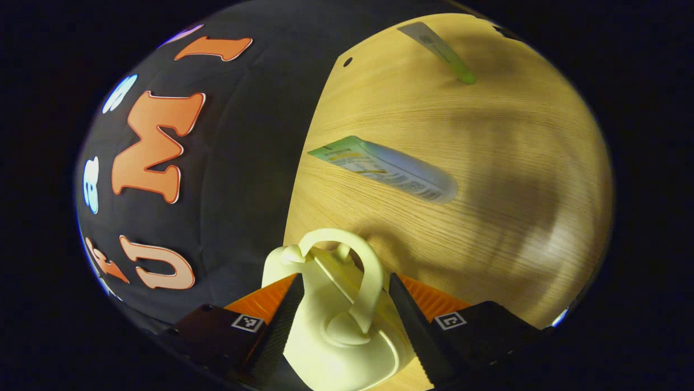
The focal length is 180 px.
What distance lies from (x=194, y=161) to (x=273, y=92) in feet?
1.208

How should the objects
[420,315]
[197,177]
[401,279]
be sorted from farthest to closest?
1. [197,177]
2. [401,279]
3. [420,315]

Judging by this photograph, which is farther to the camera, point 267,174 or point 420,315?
point 267,174

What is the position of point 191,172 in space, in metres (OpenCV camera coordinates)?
(-0.534, -0.097, 0.438)

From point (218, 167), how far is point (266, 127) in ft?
0.741

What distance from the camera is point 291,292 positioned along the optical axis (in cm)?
11.1

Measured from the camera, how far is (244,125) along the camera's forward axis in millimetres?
472

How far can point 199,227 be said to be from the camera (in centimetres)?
48.0

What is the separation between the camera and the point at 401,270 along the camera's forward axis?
0.212 metres

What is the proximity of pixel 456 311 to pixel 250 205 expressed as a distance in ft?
2.192

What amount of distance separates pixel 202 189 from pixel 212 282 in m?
0.463

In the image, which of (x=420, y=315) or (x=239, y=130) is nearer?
(x=420, y=315)

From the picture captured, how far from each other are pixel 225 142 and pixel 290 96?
0.280m

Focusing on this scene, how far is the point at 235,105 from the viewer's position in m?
0.406

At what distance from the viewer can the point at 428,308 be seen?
0.258 ft

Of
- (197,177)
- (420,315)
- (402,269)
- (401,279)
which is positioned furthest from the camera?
(197,177)

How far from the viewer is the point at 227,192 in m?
0.536

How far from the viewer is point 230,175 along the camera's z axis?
532 millimetres

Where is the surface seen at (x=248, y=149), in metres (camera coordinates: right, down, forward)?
(-0.337, -0.181, 0.534)

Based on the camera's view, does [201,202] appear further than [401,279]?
Yes

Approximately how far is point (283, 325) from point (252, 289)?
2.523 feet

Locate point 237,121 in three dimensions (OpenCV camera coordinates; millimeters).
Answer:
(-346, -271, 445)

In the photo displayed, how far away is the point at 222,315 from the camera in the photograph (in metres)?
0.057
